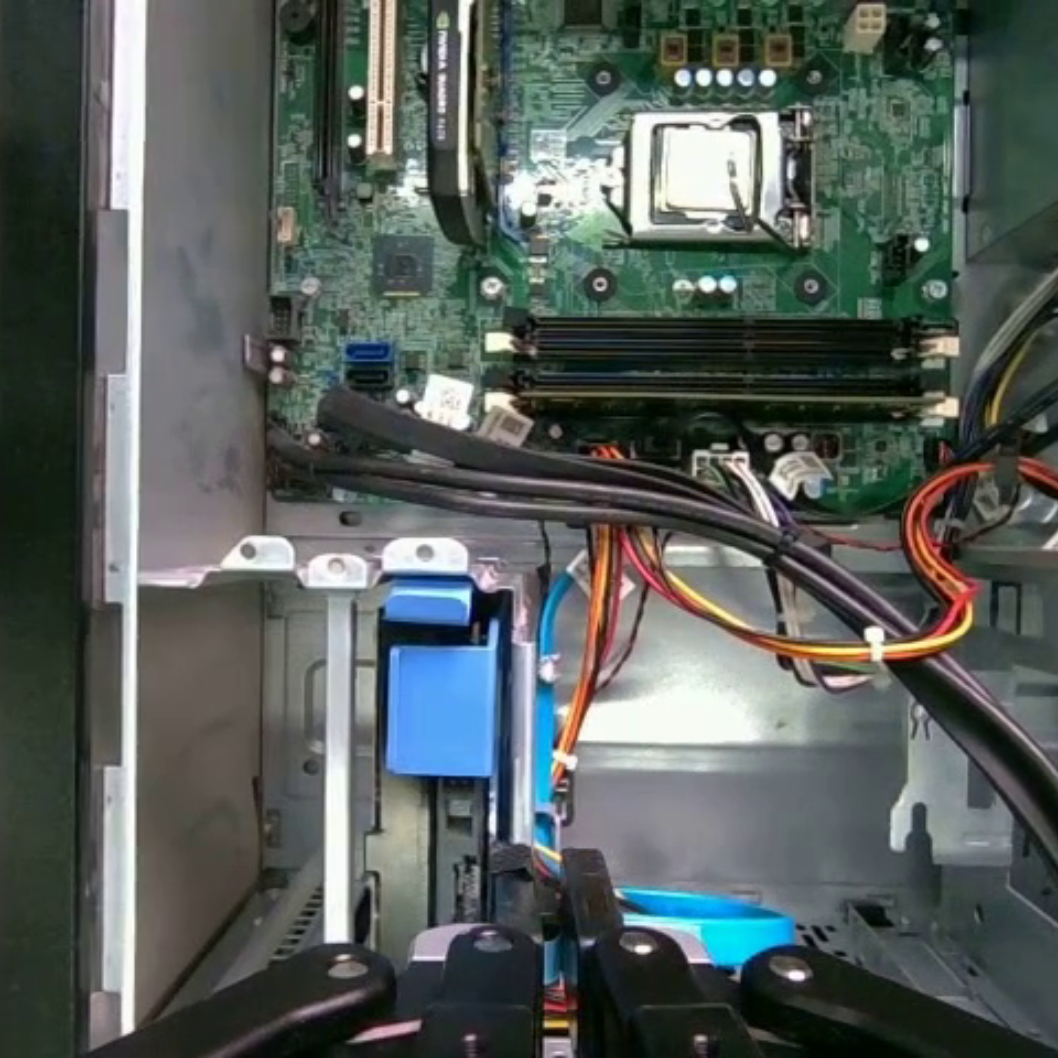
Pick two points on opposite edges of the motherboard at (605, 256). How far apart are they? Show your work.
Actual span ≈ 24.4 cm
Opposite edges: (272, 256), (951, 256)
Span in the image = 951 − 272 = 679 px
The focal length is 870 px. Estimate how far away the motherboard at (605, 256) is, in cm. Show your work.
Depth = focal length × actual span / span in the image = 870 × 24.4 / 679 = 31.3 cm
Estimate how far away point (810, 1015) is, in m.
0.099
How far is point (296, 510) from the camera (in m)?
0.325
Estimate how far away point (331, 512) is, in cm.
32.5
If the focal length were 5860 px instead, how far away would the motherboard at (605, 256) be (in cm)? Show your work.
Depth = focal length × actual span / span in the image = 5860 × 24.4 / 679 = 210.6 cm
